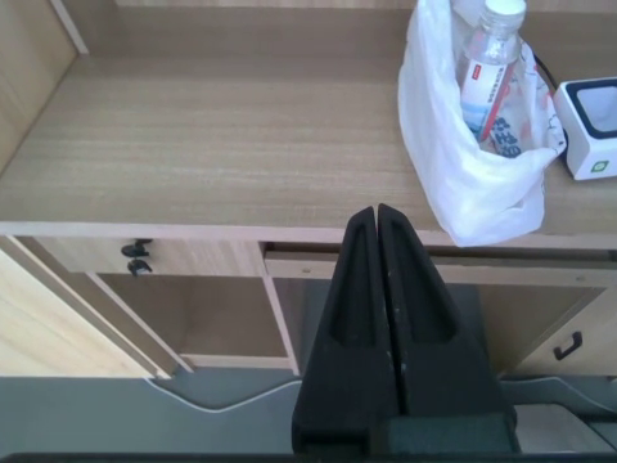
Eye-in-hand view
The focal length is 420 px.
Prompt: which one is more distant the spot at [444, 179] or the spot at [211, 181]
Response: The spot at [211, 181].

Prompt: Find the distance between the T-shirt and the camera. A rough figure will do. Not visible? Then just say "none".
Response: none

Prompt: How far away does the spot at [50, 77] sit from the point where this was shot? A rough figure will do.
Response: 63 cm.

